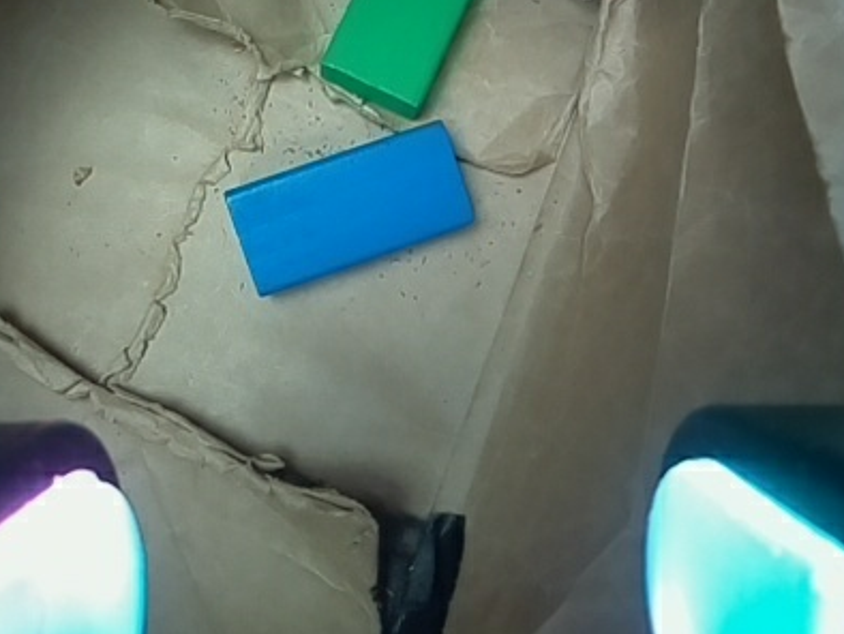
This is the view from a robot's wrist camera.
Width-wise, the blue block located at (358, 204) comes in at 0.030 meters.
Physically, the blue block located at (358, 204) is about 0.064 meters in length.
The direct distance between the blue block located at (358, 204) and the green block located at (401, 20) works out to 0.054 meters.
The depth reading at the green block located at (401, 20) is 0.201 meters.
